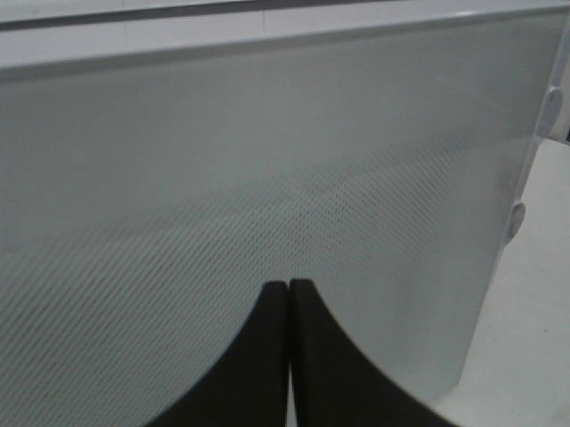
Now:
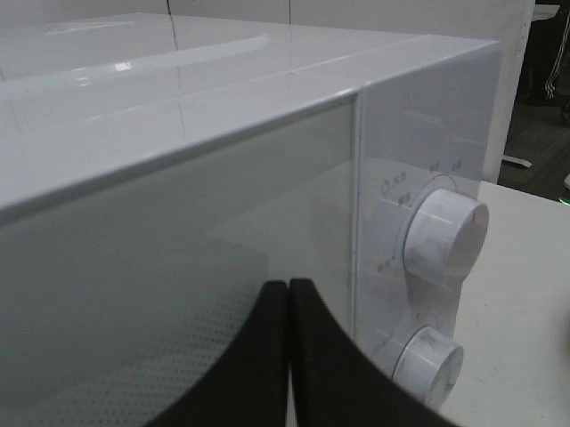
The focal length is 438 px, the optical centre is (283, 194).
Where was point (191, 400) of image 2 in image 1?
on the gripper
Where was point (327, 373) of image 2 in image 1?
on the gripper
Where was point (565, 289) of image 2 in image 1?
out of view
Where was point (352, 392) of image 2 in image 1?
on the gripper
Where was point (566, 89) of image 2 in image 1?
out of view
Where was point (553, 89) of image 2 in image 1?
out of view
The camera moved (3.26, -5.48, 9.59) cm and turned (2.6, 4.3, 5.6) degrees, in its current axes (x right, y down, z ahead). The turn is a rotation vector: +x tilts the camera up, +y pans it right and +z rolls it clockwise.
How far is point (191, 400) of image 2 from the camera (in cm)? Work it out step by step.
In image 1: it moves with the camera, so can't triangulate
Depth ≈ 6.8 cm
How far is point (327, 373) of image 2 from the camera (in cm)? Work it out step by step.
In image 1: it moves with the camera, so can't triangulate
Depth ≈ 7.5 cm
